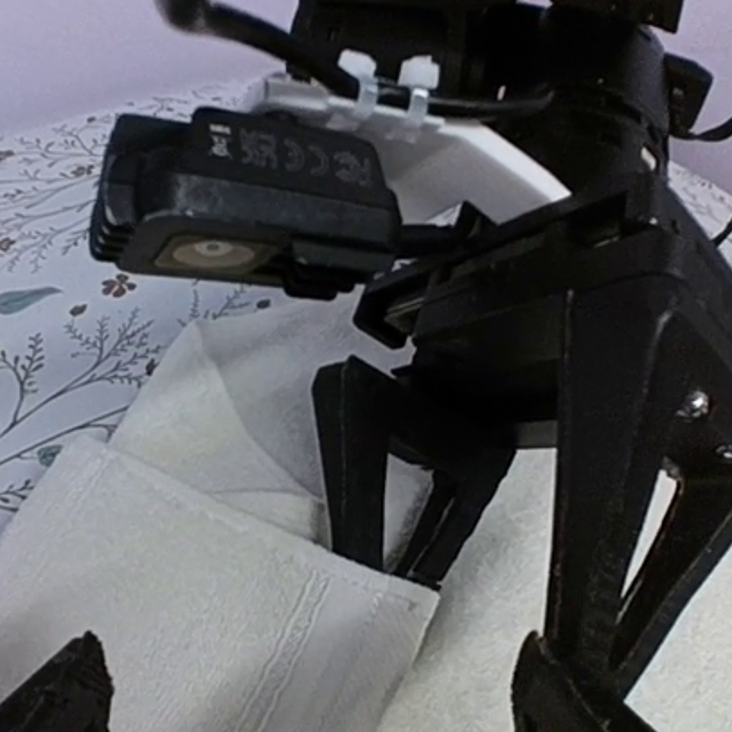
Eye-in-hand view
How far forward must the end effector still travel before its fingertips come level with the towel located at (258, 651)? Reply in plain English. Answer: Approx. 0.035 m.
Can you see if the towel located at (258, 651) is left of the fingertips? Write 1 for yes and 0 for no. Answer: 1
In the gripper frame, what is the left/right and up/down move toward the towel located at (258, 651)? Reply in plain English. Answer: Move the gripper 0.014 m to the left and 0.039 m down.
